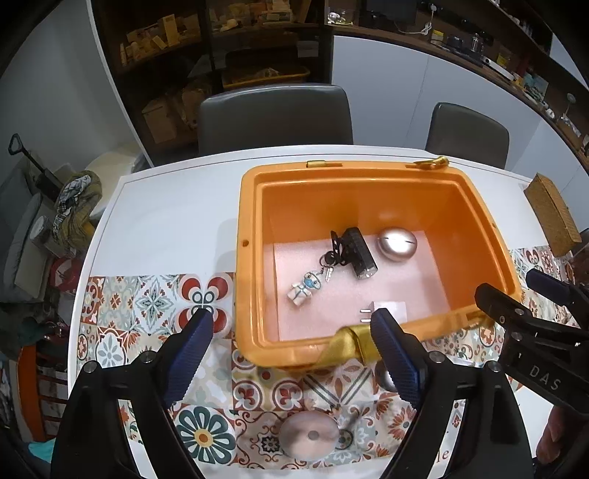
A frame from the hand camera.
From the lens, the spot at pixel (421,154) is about 47 cm away.
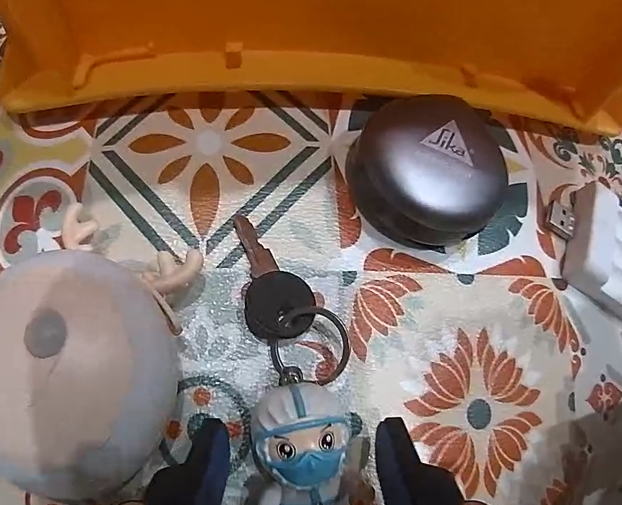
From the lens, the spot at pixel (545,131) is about 19 cm away.
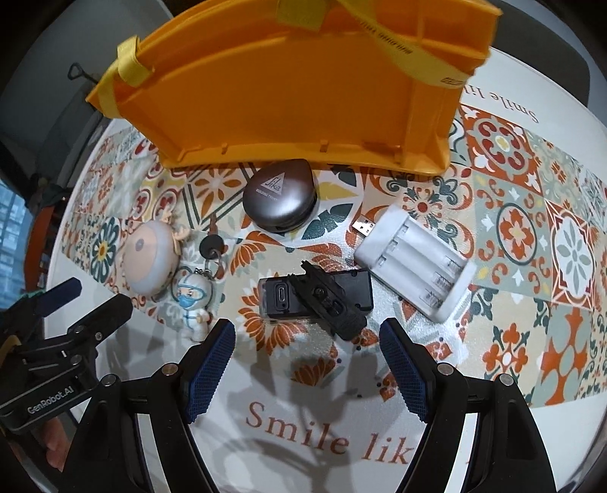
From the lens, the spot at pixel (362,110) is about 12 cm away.
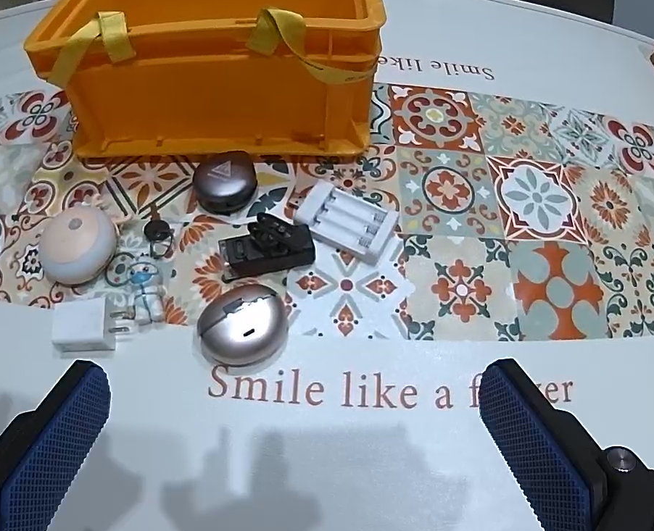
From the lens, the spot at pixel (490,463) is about 28 cm away.
